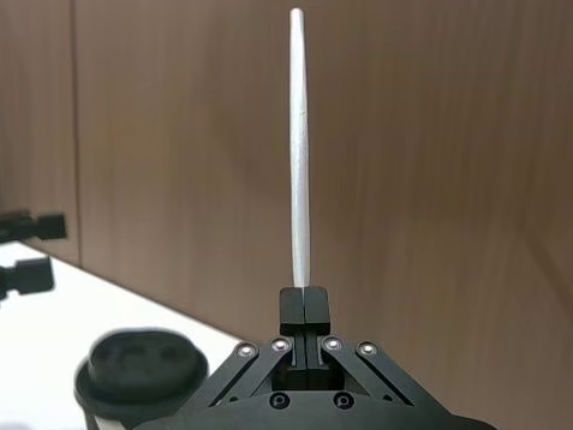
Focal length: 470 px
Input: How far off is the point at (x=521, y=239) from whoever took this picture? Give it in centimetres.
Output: About 36.7 centimetres
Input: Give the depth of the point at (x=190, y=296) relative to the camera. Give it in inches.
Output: About 23.5 inches
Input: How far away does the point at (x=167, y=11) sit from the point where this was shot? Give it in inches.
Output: About 19.7 inches
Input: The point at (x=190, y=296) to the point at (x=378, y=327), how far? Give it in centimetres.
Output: About 25.1 centimetres
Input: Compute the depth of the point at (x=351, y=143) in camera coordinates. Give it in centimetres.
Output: About 42.4 centimetres
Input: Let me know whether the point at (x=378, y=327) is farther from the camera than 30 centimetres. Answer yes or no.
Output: Yes
